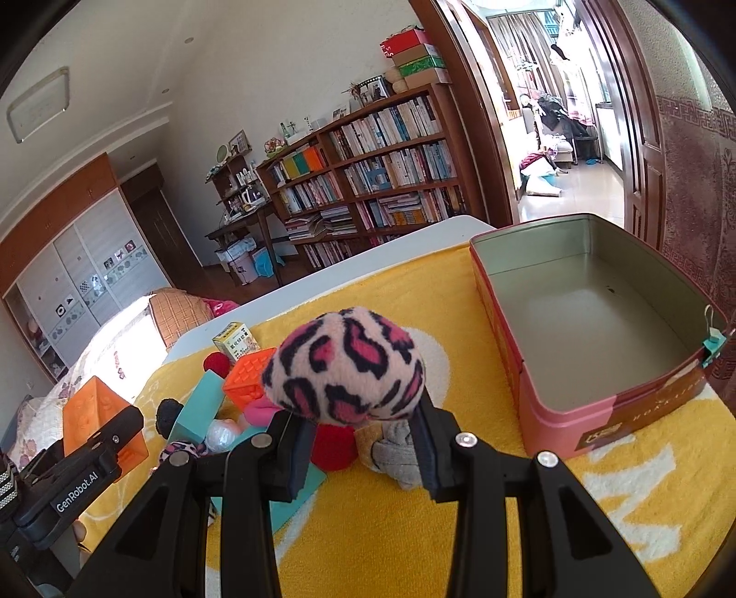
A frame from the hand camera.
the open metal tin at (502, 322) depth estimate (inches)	7
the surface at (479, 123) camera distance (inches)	45
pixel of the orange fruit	no orange fruit in this image
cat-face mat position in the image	cat-face mat not found
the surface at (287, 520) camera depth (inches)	7
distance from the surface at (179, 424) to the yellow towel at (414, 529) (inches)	9
